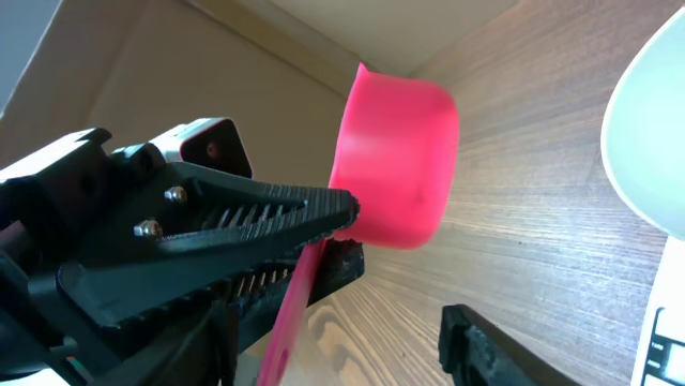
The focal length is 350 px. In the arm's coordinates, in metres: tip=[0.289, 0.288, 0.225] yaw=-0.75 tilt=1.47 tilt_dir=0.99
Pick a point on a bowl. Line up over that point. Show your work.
Bowl: at (653, 139)
Going straight down, the gripper lands: below the image
Offset right in the image: about 0.088 m
Offset up in the image: about 0.123 m
Image right, in the arm's axes = (cos(yaw), sin(yaw)) = (cos(-0.75), sin(-0.75)) = (0.732, -0.682)
Image up, in the arm's axes = (-sin(yaw), cos(yaw)) = (0.682, 0.732)
Move = offset right * image right + offset up * image up = 0.088 * (0.732, -0.682) + 0.123 * (0.682, 0.732) = (0.148, 0.030) m
Goal = tip + move = (0.289, 0.288) + (0.148, 0.030) = (0.437, 0.318) m
Distance to move = sqrt(0.148^2 + 0.030^2) = 0.151 m
Lined up before moving (within 0.02 m)? 0.151 >= 0.02, so no
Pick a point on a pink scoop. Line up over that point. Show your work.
Pink scoop: at (401, 150)
Going straight down, the gripper lands: below the image
Offset right in the image: about 0.034 m
Offset up in the image: about 0.048 m
Image right, in the arm's axes = (cos(yaw), sin(yaw)) = (cos(-0.75), sin(-0.75)) = (0.732, -0.682)
Image up, in the arm's axes = (-sin(yaw), cos(yaw)) = (0.682, 0.732)
Move = offset right * image right + offset up * image up = 0.034 * (0.732, -0.682) + 0.048 * (0.682, 0.732) = (0.058, 0.012) m
Goal = tip + move = (0.289, 0.288) + (0.058, 0.012) = (0.347, 0.300) m
Distance to move = sqrt(0.058^2 + 0.012^2) = 0.059 m
Lined up before moving (within 0.02 m)? 0.059 >= 0.02, so no
